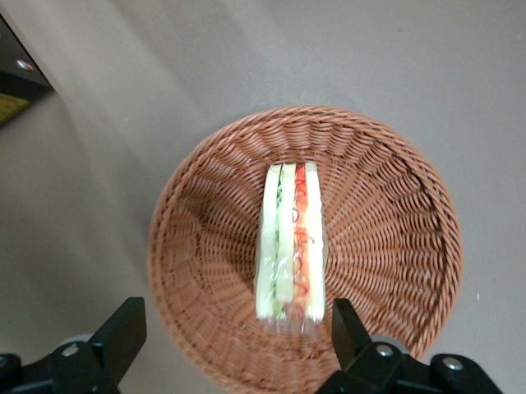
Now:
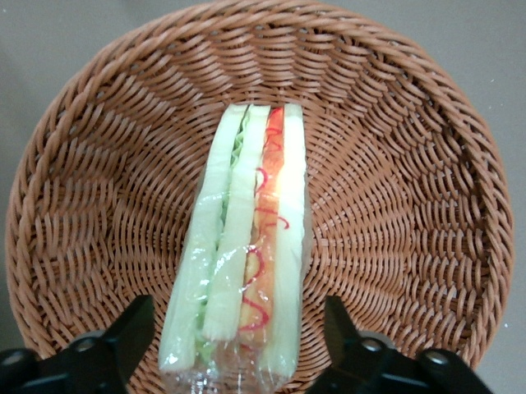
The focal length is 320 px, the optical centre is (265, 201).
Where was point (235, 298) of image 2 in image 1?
[290, 282]
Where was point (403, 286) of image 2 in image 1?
[396, 272]
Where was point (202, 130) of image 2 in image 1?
[253, 181]
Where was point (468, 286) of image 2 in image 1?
[436, 270]
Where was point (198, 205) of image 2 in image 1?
[262, 234]
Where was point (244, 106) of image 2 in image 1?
[279, 165]
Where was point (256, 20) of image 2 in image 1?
[285, 121]
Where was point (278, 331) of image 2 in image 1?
[313, 296]
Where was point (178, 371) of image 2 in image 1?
[267, 317]
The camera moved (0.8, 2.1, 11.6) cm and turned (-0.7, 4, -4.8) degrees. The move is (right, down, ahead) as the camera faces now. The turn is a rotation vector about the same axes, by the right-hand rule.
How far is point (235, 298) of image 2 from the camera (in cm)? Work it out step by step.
Match in image 1: (290, 282)
Lens distortion: small
With the camera's turn undone = (290, 282) rotated by (0.7, -4, 4.8) degrees = (261, 279)
Parallax in x = 261 − 235 = 26 px
Pixels from centre = 261 − 265 = -4 px
Depth = (focal length × move right − pixels from centre × move ahead) ÷ parallax = (320 × 0.8 − (-4) × 11.6) ÷ 26 = (256 − (-46.4)) ÷ 26 = 302.4 ÷ 26 = 11.6 cm
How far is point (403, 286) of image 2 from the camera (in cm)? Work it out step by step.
Match in image 1: (396, 272)
Lens distortion: small
With the camera's turn undone = (396, 272) rotated by (0.7, -4, 4.8) degrees = (364, 276)
Parallax in x = 364 − 403 = -39 px
Pixels from centre = 364 − 265 = 99 px
Depth = (focal length × move right − pixels from centre × move ahead) ÷ parallax = (320 × 0.8 − 99 × 11.6) ÷ (-39) = (256 − 1148.4) ÷ (-39) = -892.4 ÷ (-39) = 22.9 cm
